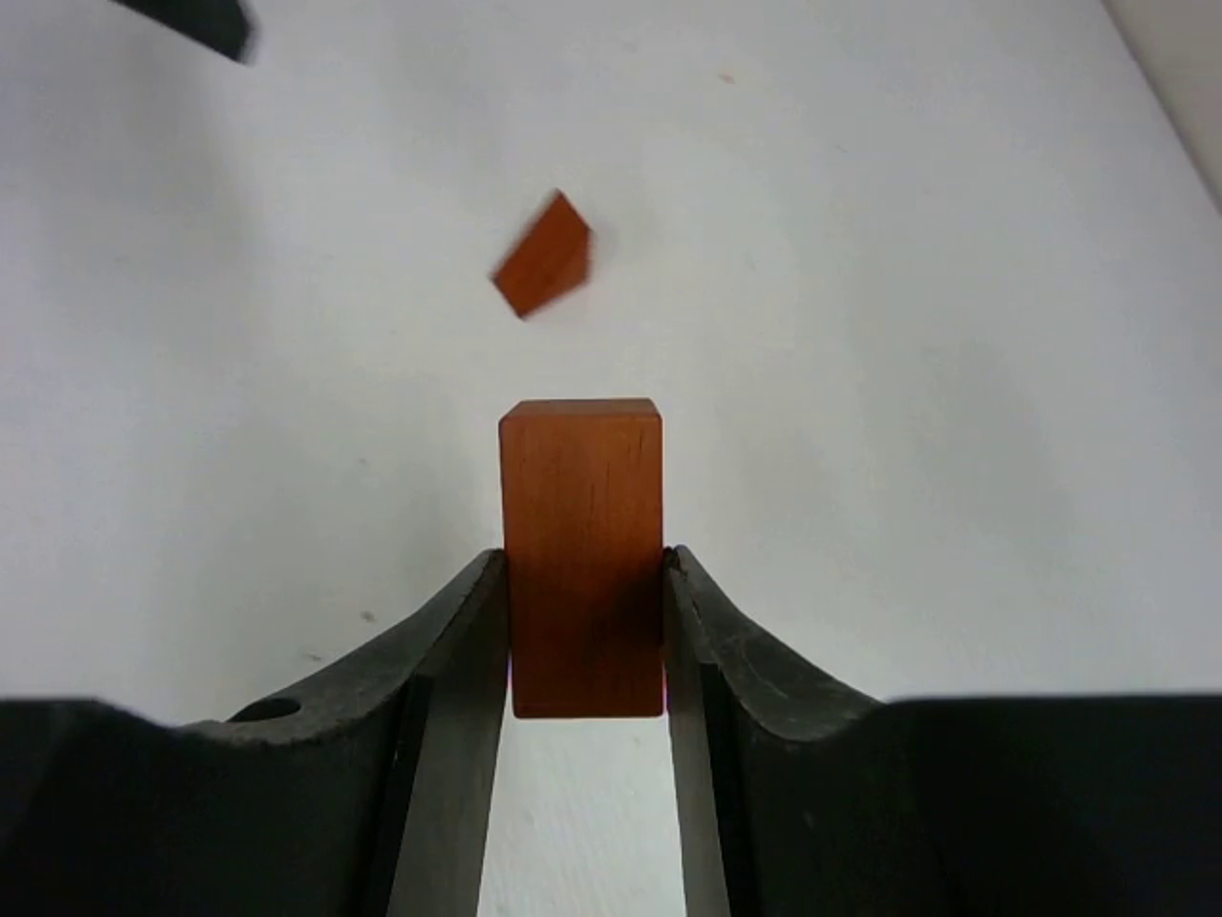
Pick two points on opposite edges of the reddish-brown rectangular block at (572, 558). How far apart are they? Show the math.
Physical size ≈ 2.9 cm
Endpoints: (506, 558), (661, 558)
Size in the image = 661 - 506 = 155 px
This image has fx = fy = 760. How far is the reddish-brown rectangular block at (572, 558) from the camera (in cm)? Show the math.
Distance = focal length × physical size / size in the image = 760 × 2.9 / 155 = 14.2 cm
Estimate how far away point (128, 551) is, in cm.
32.5
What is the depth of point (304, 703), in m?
0.076
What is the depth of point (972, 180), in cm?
41.0
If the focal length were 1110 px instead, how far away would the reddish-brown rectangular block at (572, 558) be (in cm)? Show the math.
Distance = focal length × physical size / size in the image = 1110 × 2.9 / 155 = 20.8 cm
